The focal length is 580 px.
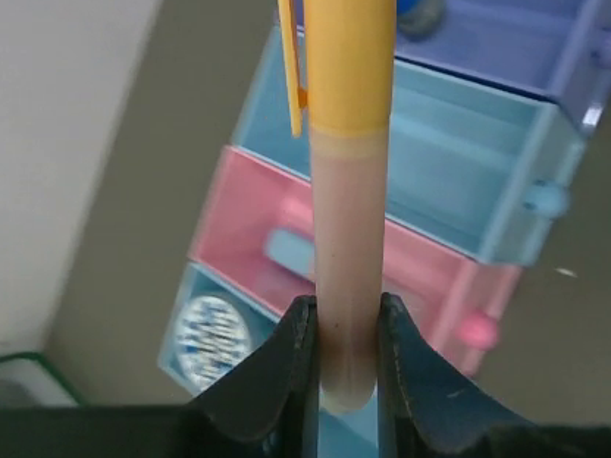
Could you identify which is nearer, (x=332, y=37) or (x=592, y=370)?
(x=332, y=37)

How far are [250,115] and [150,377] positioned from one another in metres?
0.263

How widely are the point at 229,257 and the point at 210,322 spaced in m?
0.048

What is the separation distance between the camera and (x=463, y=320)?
0.909 ft

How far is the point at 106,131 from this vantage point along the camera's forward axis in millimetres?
535

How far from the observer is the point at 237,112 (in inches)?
17.56

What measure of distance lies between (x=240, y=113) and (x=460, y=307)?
0.253 metres

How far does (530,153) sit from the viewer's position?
0.241 m

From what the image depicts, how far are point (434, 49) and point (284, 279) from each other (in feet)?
0.567

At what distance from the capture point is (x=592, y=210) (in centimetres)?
29.1

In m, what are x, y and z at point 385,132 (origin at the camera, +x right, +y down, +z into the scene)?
(0.013, -0.016, 0.093)

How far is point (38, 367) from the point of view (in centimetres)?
56.9

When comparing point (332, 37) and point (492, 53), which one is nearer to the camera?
point (332, 37)

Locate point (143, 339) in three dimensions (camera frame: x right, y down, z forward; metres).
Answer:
(-0.138, 0.095, 0.499)

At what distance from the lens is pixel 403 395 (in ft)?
0.270

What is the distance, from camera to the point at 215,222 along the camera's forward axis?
35.7 centimetres

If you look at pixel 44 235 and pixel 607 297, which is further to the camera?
pixel 44 235
